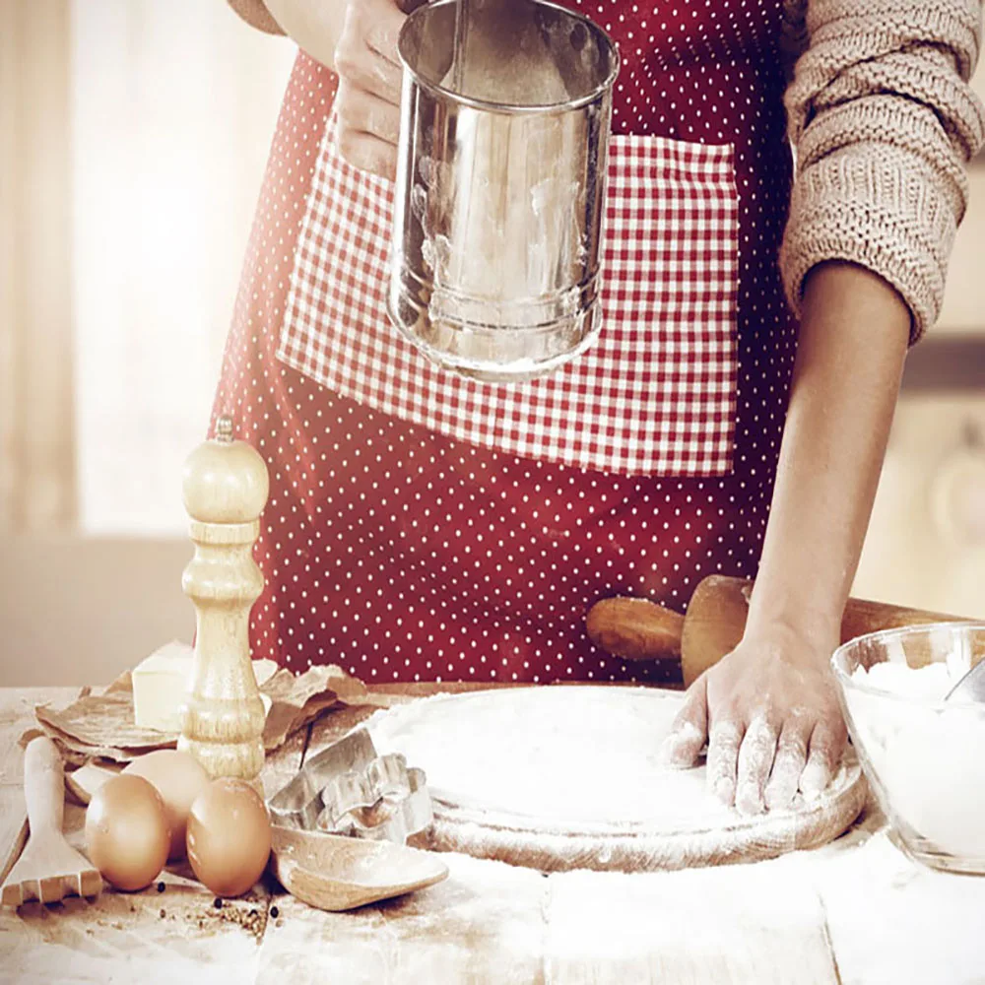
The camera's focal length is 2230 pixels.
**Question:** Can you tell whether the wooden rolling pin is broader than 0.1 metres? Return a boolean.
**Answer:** False

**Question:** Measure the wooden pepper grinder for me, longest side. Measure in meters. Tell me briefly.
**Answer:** I'd put the wooden pepper grinder at 0.22 metres.

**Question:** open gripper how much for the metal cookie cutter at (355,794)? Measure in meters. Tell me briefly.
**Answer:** Roughly 0.07 metres.

